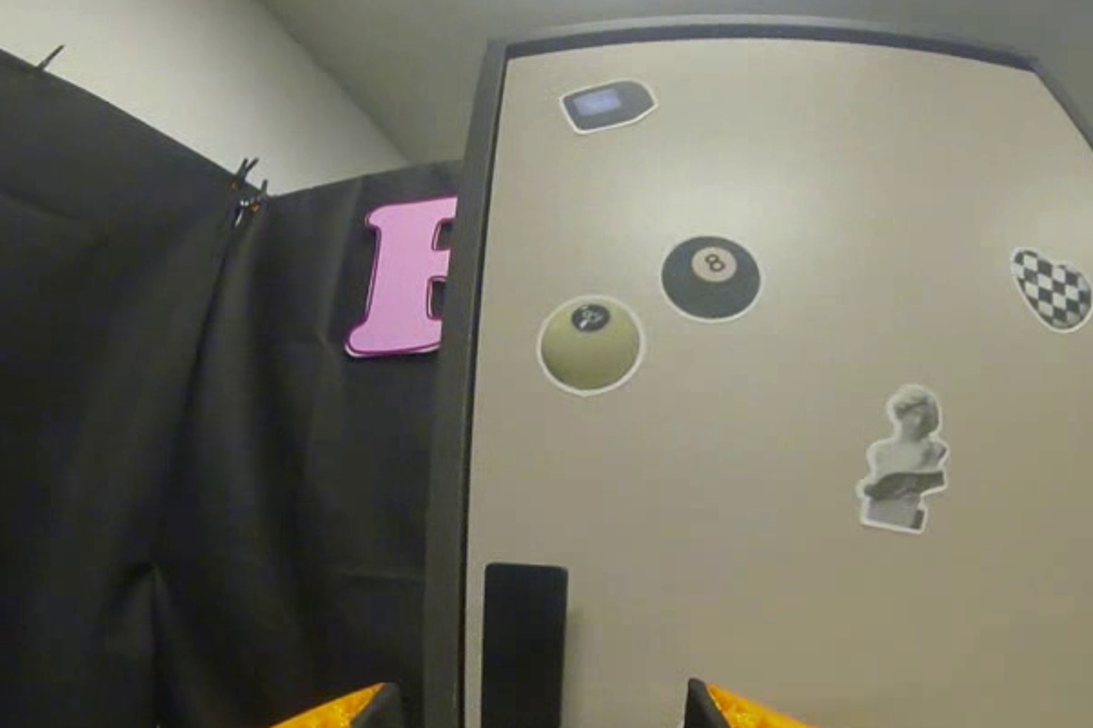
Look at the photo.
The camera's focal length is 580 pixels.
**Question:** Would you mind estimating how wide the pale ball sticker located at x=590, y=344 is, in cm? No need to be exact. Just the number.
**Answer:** 5

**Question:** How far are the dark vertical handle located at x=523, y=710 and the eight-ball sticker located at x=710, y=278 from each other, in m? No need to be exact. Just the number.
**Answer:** 0.21

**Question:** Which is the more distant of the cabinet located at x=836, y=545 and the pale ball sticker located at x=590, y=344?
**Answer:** pale ball sticker

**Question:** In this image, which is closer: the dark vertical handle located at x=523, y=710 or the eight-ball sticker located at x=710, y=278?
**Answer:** dark vertical handle

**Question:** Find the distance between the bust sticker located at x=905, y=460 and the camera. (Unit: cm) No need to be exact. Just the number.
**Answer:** 20

